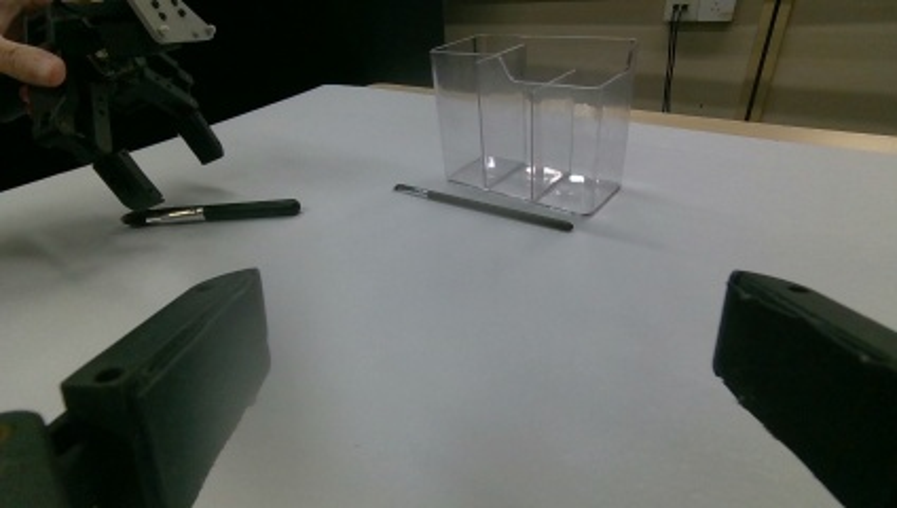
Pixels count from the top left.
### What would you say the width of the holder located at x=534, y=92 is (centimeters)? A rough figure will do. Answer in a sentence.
The real-world width of the holder located at x=534, y=92 is close to 13 centimeters.

